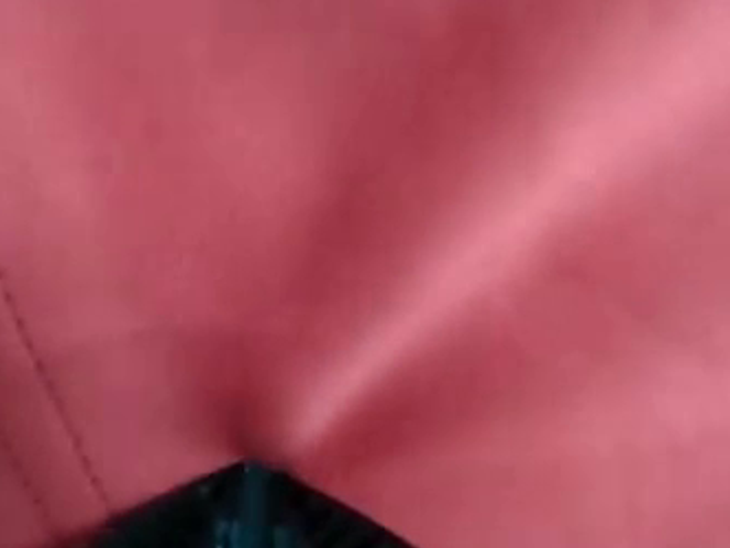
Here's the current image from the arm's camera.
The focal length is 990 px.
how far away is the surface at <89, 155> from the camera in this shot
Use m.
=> 0.106m
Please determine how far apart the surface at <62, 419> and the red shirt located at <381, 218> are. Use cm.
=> 4.5cm
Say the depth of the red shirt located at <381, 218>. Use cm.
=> 11.7cm
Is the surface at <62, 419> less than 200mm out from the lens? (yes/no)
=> yes
